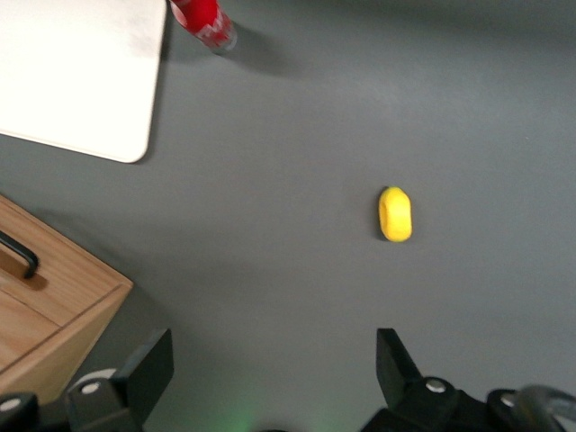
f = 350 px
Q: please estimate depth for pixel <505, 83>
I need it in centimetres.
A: 51.4 centimeters
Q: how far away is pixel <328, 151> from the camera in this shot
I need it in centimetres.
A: 53.8 centimeters
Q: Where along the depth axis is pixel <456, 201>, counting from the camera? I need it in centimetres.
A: 55.1 centimeters
